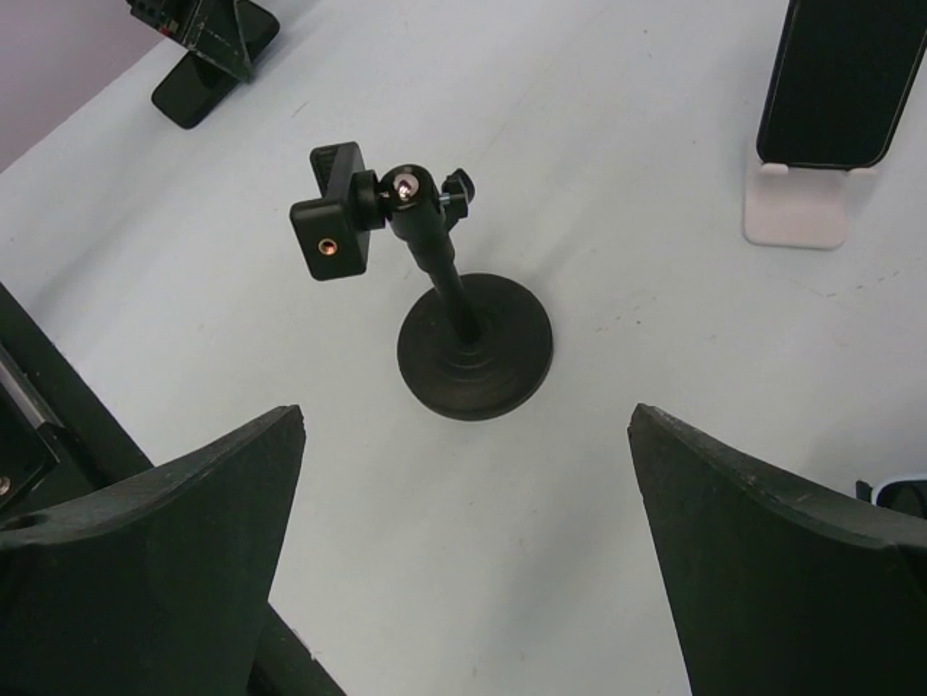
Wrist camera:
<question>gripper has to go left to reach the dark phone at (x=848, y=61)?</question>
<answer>no</answer>
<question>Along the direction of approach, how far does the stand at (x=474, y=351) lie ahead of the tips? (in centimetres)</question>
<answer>16.8</answer>
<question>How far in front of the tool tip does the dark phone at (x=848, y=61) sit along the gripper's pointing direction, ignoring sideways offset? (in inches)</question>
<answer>10.1</answer>
